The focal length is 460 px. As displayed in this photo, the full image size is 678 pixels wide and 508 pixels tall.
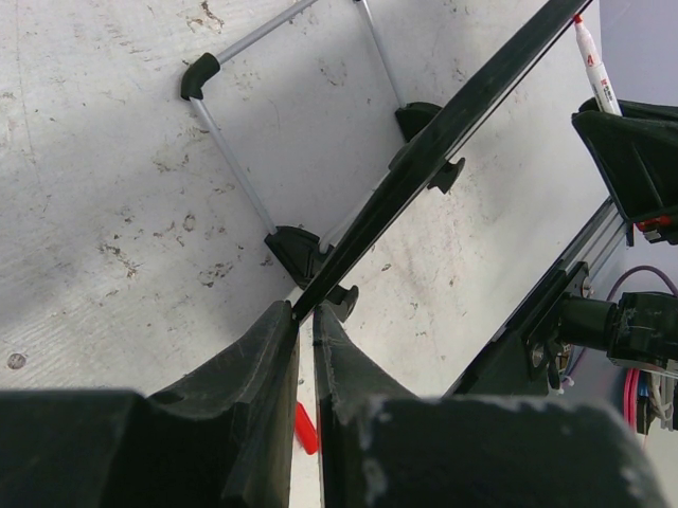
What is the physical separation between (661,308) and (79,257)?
0.56 m

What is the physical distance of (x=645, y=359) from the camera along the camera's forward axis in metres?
0.50

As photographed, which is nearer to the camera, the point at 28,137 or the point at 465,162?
the point at 28,137

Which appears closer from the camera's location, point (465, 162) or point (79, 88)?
point (79, 88)

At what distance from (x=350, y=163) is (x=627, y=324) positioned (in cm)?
39.6

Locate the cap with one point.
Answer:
(304,428)

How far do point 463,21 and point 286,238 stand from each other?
10.39 inches

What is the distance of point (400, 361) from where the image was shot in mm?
381

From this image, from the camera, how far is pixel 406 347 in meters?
0.38

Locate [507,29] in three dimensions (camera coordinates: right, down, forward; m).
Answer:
(0.164, -0.219, 0.453)

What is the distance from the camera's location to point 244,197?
10.21 inches

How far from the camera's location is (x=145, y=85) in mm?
214

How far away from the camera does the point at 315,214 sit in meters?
0.30

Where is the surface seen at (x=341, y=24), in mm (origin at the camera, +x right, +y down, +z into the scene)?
(1, -149, 299)

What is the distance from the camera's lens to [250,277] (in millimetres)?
268

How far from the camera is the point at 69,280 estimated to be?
19.9 cm

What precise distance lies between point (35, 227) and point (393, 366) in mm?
275

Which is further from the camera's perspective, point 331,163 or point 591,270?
point 591,270

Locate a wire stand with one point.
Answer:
(232, 158)
